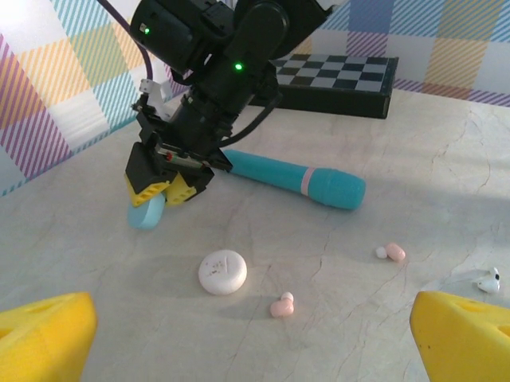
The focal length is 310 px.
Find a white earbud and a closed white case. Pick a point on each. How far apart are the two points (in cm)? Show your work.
White earbud: at (486, 280), depth ~ 29.0 cm
Closed white case: at (221, 271), depth ~ 31.2 cm
Difference across the image ~ 24.9 cm
Depth difference = 31.2 - 29.0 = 2.2 cm
Total distance = sqrt(difference across the image**2 + depth difference**2) = sqrt(24.9**2 + 2.2**2) = 25.0 cm
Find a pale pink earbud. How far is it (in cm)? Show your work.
Position in the image: (283, 305)
Edges: (271, 304), (293, 304)
Size in pixels = 293 - 271 = 22 px
True size ~ 2.1 cm
Depth = focal length * true size / size in pixels = 310 * 2.1 / 22 = 29.6 cm
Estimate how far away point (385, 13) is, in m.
0.622
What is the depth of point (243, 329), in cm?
28.7
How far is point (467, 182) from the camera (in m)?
0.398
